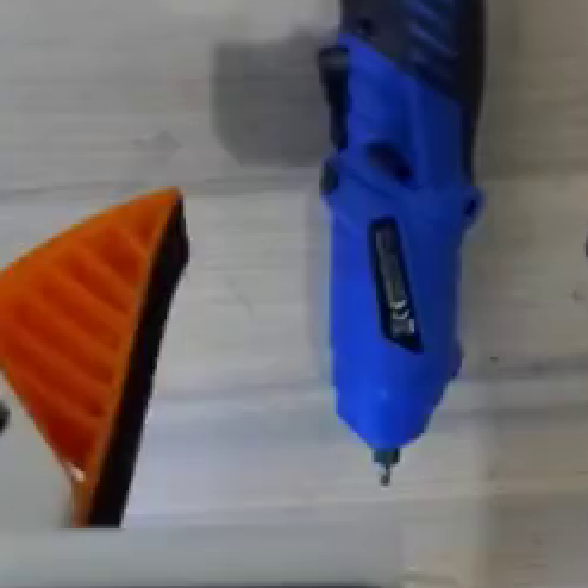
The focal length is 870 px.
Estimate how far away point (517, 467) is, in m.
0.397
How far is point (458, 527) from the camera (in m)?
0.405
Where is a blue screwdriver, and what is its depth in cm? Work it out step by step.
Position in the image: (396, 191)
Edges: (322, 173), (472, 173)
Size in the image = 472 − 322 = 150 px
Real size ≈ 5.4 cm
Depth = focal length × real size ÷ size in the image = 870 × 5.4 ÷ 150 = 31.3 cm
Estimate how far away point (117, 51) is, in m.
0.336
